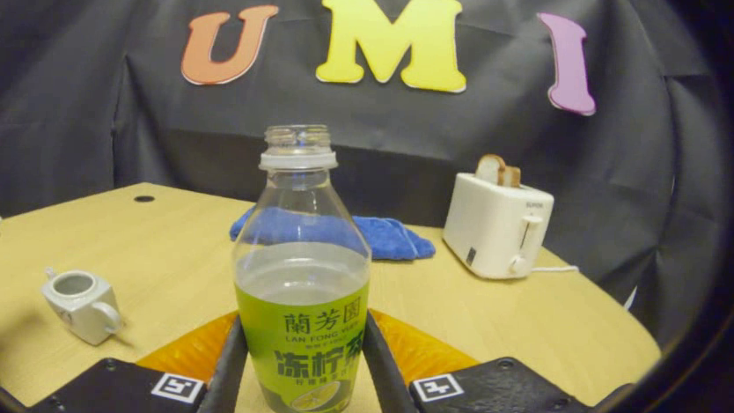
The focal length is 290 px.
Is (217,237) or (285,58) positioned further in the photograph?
(285,58)

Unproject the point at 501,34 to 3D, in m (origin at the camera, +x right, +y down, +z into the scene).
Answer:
(0.366, -0.460, 0.523)

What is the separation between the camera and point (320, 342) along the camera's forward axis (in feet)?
0.321

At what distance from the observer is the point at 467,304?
346 mm

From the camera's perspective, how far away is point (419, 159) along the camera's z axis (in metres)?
0.607

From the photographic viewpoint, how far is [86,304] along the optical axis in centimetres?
12.6

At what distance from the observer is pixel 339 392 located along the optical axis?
11.8 cm

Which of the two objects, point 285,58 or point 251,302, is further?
point 285,58

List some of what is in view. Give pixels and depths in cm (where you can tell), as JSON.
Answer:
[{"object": "wooden table", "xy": [165, 244], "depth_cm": 37.5}, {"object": "water bottle", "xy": [302, 277]}]

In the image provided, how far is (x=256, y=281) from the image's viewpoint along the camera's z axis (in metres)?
0.093

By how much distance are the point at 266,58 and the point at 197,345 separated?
75.2 cm

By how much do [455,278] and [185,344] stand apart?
40.3 cm

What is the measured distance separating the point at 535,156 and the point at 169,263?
749 millimetres

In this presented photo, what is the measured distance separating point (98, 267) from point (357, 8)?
2.703 feet

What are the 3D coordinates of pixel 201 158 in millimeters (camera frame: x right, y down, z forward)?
(-457, -149, 685)

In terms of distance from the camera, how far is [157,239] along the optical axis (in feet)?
1.263

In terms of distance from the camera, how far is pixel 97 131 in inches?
24.48

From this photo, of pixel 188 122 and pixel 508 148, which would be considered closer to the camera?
pixel 508 148
